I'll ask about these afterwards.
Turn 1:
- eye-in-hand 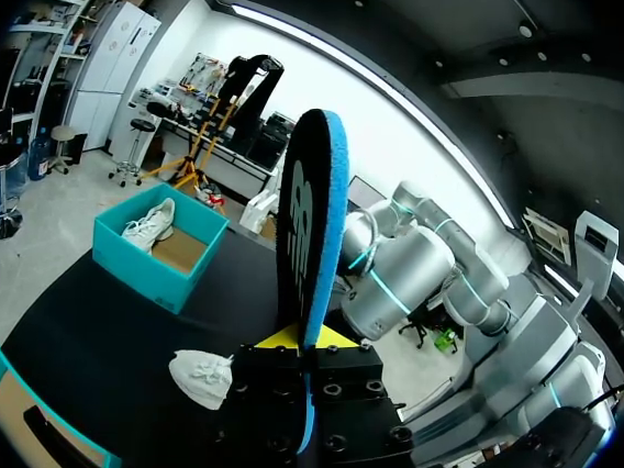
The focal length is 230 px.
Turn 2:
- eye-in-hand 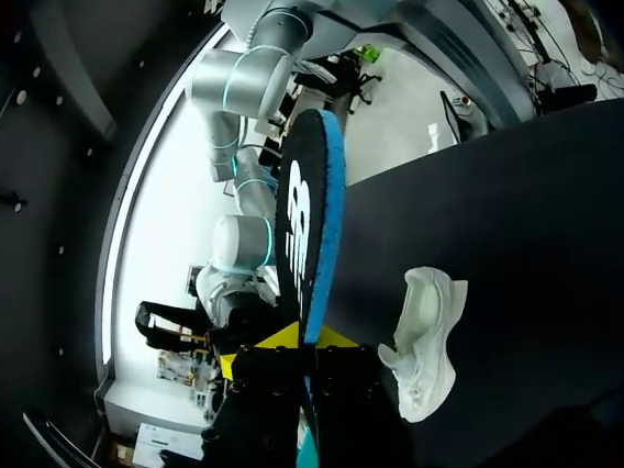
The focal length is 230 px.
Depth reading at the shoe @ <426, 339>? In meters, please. I'd estimate 0.29 m.
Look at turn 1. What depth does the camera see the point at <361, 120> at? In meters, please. The point at <361, 120> sits about 2.89 m away.
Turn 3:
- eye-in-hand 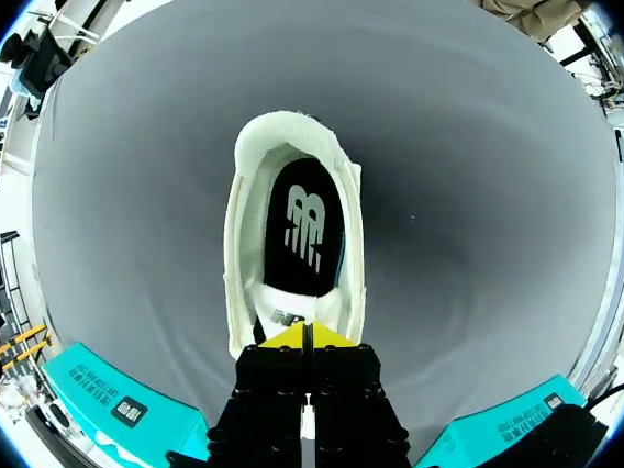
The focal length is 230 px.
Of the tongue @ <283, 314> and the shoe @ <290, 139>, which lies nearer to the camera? I'd say the shoe.
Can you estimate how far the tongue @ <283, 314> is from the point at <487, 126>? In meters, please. Approximately 0.27 m.
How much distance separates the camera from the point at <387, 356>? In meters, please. I'd estimate 0.22 m.
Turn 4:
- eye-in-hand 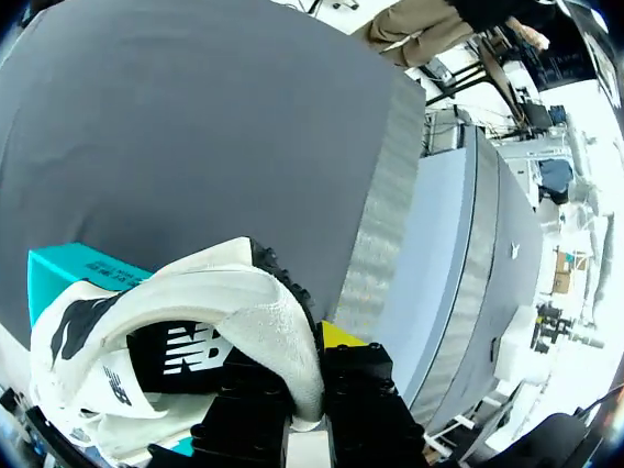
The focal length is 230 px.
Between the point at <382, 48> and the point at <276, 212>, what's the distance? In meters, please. Estimated: 1.44 m.
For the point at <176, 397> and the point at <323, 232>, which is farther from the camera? Probably the point at <323, 232>.
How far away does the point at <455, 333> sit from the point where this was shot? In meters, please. It's about 0.62 m away.
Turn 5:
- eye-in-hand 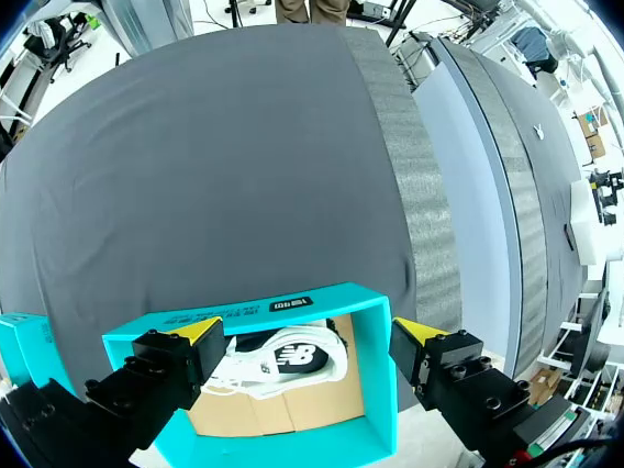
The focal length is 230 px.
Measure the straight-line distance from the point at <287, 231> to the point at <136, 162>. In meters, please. Straight line: 0.33 m.
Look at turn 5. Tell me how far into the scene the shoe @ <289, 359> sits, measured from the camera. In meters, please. Estimated at 0.30 m.
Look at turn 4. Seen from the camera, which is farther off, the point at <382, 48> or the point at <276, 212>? The point at <382, 48> is more distant.
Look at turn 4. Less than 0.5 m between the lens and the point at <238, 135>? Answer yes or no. yes
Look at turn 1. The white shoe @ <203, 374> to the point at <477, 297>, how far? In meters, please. Just about 0.62 m.
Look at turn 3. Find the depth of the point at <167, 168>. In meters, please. Maybe 0.21 m.
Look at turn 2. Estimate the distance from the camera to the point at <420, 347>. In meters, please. It's about 0.29 m away.
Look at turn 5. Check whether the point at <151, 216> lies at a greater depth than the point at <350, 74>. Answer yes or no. no
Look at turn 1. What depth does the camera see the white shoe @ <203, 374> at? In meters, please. Around 0.33 m.
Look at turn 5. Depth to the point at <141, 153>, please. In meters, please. I'd say 0.34 m.
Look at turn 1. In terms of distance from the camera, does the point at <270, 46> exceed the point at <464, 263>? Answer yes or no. yes
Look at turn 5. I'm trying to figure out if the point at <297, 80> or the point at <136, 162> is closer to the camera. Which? That would be the point at <136, 162>.
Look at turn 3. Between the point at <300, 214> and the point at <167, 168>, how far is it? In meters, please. About 0.16 m apart.
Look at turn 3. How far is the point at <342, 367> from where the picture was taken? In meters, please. Looks like 0.08 m.
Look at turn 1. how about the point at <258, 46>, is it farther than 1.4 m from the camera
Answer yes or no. yes
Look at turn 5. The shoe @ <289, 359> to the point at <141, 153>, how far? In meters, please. About 0.46 m.
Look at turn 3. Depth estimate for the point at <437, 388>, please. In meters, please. Maybe 0.22 m.
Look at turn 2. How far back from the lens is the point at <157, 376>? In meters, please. The point at <157, 376> sits about 2.43 m away.
